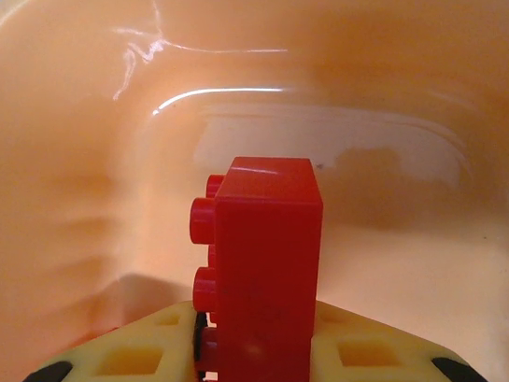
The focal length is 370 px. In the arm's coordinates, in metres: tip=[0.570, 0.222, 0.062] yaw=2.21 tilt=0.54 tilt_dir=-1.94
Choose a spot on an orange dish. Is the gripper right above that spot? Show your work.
Orange dish: at (391, 98)
Going straight down, the gripper lands at: (250, 319)
Offset right in the image: about 0.038 m
Offset up in the image: about 0.061 m
Image right, in the arm's axes = (cos(yaw), sin(yaw)) = (cos(2.21), sin(2.21)) = (-0.597, 0.803)
Image up, in the arm's axes = (-sin(yaw), cos(yaw)) = (-0.803, -0.597)
Move = offset right * image right + offset up * image up = 0.038 * (-0.597, 0.803) + 0.061 * (-0.803, -0.597) = (-0.072, -0.006) m
Target = tip + move = (0.570, 0.222) + (-0.072, -0.006) = (0.498, 0.216) m
Length of the move = sqrt((-0.072)^2 + (-0.006)^2) = 0.072 m
Lined up (within 0.02 m)? 0.072 >= 0.02, so no
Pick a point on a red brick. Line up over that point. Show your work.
Red brick: at (261, 265)
Going straight down, the gripper lands at: (250, 319)
Offset right in the image: about 0.010 m
Offset up in the image: about 0.020 m
Image right, in the arm's axes = (cos(yaw), sin(yaw)) = (cos(2.21), sin(2.21)) = (-0.597, 0.803)
Image up, in the arm's axes = (-sin(yaw), cos(yaw)) = (-0.803, -0.597)
Move = offset right * image right + offset up * image up = 0.010 * (-0.597, 0.803) + 0.020 * (-0.803, -0.597) = (-0.022, -0.004) m
Target = tip + move = (0.570, 0.222) + (-0.022, -0.004) = (0.548, 0.218) m
Length of the move = sqrt((-0.022)^2 + (-0.004)^2) = 0.022 m
Lined up before moving (within 0.02 m)? 0.022 >= 0.02, so no
